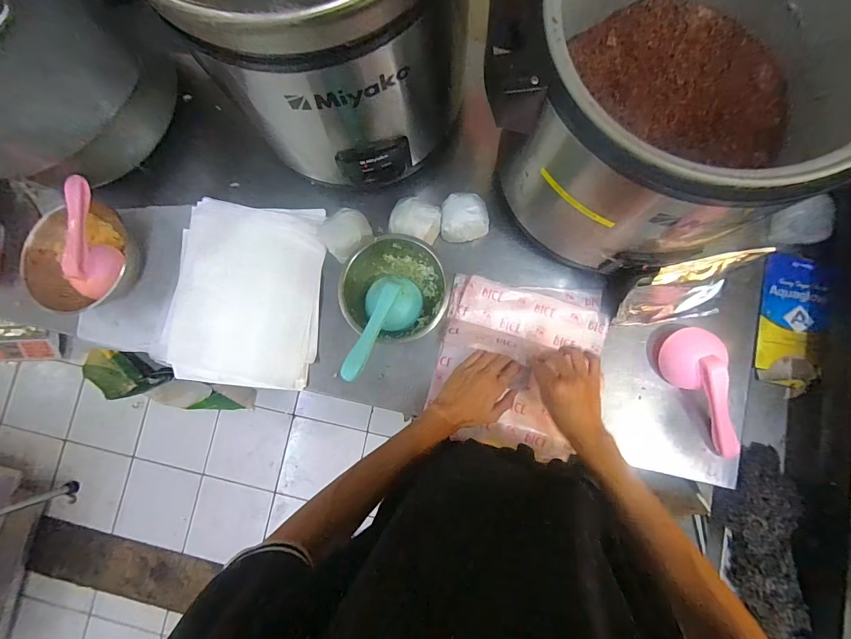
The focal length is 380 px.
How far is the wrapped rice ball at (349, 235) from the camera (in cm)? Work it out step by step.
Edges: (326, 249), (363, 214)
Actual size ≈ 8.5 cm
Apparent size = √((363 - 326)² + (249 - 214)²) = 51 px
Distance from the camera = focal length × actual size / apparent size = 380 × 8.5 / 51 = 63.3 cm
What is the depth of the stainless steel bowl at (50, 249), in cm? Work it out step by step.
Edges: (20, 256), (142, 256)
Actual size ≈ 21.1 cm
Apparent size = 142 - 20 = 122 px
Distance from the camera = focal length × actual size / apparent size = 380 × 21.1 / 122 = 65.7 cm
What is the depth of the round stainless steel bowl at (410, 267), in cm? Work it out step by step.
Edges: (338, 289), (449, 289)
Actual size ≈ 18.4 cm
Apparent size = 449 - 338 = 111 px
Distance from the camera = focal length × actual size / apparent size = 380 × 18.4 / 111 = 63.0 cm
